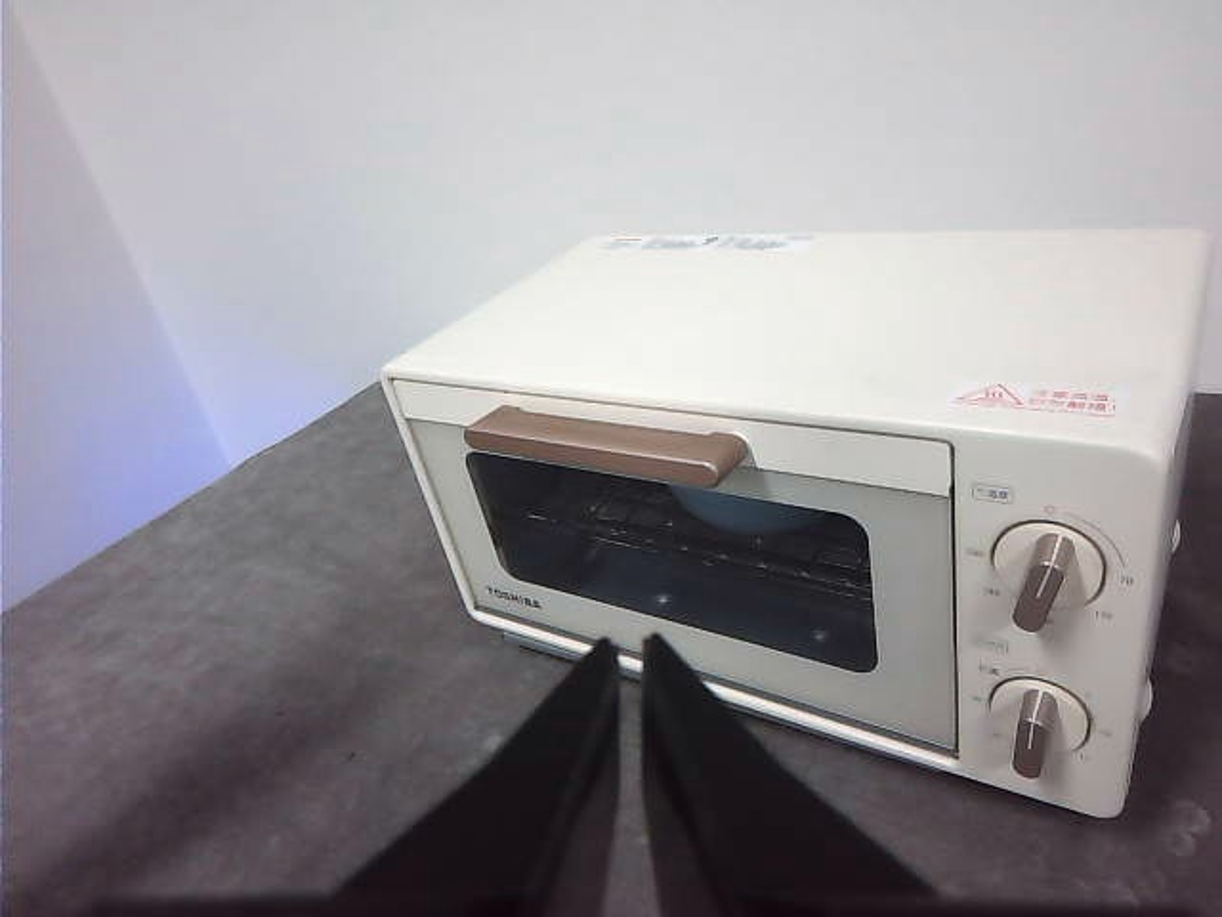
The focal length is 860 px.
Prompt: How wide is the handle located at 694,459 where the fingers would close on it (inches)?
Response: Around 0.8 inches.

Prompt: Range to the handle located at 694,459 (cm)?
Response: Around 33.8 centimeters.

